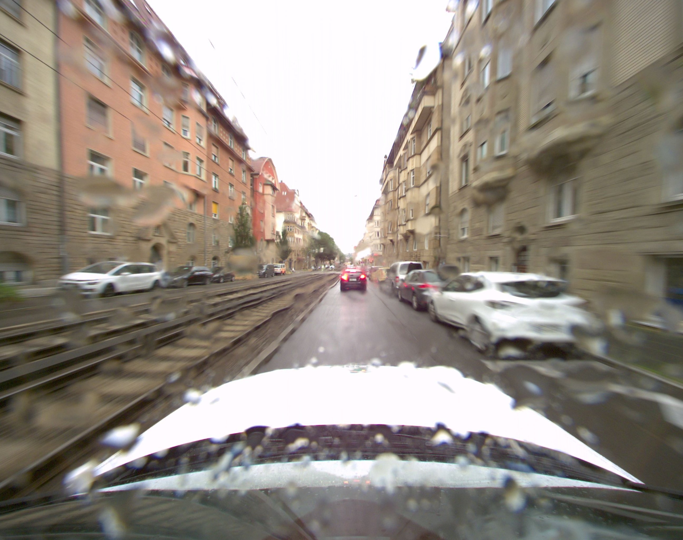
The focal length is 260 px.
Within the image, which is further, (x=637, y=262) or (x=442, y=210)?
(x=442, y=210)

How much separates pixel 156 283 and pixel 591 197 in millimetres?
19934

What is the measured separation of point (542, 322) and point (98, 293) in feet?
53.1

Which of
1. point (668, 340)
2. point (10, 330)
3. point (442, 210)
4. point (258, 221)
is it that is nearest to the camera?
point (668, 340)

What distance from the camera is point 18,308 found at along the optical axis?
9.09m

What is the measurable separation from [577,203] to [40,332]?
1461cm

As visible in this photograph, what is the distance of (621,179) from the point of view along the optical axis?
258 inches

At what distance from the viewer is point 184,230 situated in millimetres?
24583

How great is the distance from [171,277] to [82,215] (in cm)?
584

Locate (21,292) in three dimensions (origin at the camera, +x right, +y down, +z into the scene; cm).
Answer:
(-1219, 89, 959)

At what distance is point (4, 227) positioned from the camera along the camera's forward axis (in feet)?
39.0

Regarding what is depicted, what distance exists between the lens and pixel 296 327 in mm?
6480

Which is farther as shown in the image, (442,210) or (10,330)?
(442,210)

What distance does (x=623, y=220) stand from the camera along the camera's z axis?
6.47 m

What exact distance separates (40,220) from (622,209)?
78.2ft

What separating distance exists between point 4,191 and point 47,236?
2464mm

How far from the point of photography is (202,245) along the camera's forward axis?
2785cm

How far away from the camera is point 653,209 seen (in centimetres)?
582

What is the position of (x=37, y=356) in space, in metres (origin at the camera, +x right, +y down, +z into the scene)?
(-5.16, 1.45, 4.27)

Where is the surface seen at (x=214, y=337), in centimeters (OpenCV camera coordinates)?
(-313, 162, 609)

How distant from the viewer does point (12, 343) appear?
5113 millimetres

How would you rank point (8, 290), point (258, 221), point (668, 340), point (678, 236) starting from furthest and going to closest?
1. point (258, 221)
2. point (8, 290)
3. point (678, 236)
4. point (668, 340)

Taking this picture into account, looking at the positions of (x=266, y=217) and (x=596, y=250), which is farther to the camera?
(x=266, y=217)
